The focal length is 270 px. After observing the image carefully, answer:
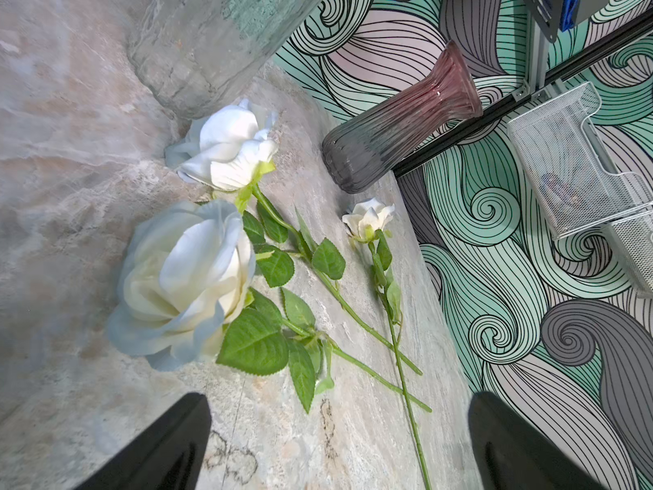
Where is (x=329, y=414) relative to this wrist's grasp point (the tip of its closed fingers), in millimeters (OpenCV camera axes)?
(-2, 89, 149)

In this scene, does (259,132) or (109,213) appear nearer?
(109,213)

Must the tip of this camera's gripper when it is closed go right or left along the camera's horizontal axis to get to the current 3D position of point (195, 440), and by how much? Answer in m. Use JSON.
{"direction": "left", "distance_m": 0.045}

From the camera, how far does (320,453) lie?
0.722 ft

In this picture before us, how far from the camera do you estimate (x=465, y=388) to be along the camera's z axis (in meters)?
0.600

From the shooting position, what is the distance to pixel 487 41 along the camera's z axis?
0.533m

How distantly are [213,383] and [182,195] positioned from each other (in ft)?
0.409

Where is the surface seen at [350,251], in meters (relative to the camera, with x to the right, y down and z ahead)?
(0.035, 0.009, 0.392)

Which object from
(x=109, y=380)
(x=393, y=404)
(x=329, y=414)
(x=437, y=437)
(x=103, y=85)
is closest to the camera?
(x=109, y=380)

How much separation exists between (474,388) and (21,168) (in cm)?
83.8

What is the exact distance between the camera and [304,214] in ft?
1.086

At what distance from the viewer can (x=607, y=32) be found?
0.565 meters

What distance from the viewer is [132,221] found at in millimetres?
173

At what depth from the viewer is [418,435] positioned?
0.353m

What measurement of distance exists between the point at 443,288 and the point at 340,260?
575 mm

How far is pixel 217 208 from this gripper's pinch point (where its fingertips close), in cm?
10.9

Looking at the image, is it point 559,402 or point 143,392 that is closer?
point 143,392

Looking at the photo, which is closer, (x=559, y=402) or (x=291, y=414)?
(x=291, y=414)

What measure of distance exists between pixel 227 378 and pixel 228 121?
160 millimetres

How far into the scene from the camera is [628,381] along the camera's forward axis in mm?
521

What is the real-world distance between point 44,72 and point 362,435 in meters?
0.348

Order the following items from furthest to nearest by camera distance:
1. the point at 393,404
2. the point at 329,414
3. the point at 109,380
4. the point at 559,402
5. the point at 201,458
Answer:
the point at 559,402
the point at 393,404
the point at 329,414
the point at 109,380
the point at 201,458

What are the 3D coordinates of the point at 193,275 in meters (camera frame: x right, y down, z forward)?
(-0.061, 0.013, 0.130)

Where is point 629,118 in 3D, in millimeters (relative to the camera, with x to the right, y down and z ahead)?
(644, -252, 558)

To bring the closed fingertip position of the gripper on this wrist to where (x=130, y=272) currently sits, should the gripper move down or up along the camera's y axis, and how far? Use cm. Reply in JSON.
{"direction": "up", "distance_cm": 3.9}

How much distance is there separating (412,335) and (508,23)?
1.887 feet

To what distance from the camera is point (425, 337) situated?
0.509 m
